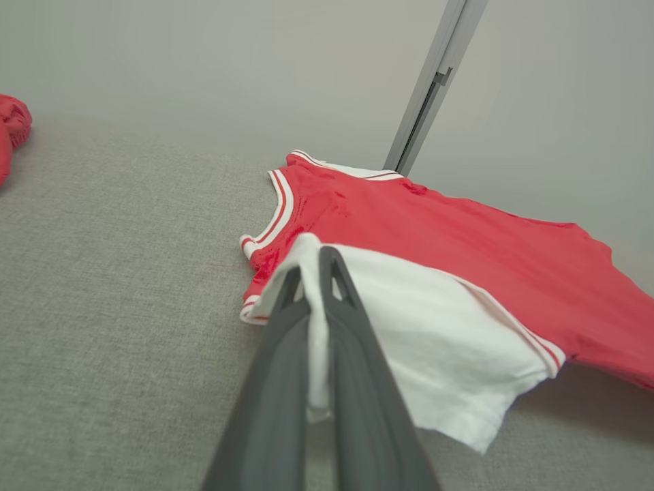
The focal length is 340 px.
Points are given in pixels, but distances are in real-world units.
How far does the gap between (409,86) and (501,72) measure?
0.18 meters

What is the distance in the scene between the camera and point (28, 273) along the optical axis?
0.19 m

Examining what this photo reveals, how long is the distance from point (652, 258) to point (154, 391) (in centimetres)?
68.5

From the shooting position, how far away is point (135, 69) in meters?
0.61

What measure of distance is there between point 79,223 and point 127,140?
0.567 feet

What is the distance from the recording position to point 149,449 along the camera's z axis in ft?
0.47

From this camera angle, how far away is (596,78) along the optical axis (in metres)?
0.64

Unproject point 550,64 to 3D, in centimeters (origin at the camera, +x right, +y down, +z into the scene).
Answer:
(43.6, -35.3, 62.4)

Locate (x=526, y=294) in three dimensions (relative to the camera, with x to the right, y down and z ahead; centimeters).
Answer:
(17.1, 4.2, 28.4)

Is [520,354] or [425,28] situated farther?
[425,28]

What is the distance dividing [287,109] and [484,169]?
461 millimetres

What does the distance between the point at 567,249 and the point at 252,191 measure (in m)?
0.36

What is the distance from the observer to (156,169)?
1.027ft

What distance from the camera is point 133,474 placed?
0.441 ft

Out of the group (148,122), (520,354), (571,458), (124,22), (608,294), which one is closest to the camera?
(520,354)

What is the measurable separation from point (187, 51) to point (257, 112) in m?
0.16

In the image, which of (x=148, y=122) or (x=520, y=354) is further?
(x=148, y=122)

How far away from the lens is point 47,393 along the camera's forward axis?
0.15 m

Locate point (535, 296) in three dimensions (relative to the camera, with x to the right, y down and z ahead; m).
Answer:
(0.182, 0.045, 0.289)

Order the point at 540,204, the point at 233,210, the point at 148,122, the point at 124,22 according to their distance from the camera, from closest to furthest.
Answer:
the point at 233,210 < the point at 124,22 < the point at 148,122 < the point at 540,204

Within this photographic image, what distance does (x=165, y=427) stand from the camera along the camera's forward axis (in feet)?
0.49

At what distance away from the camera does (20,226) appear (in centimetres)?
21.2

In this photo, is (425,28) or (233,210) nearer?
(233,210)
